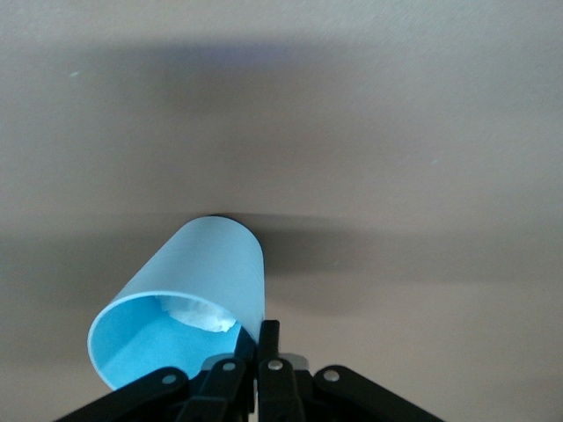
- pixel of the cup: <198, 281>
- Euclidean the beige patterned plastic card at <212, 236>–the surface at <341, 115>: can't see any beige patterned plastic card
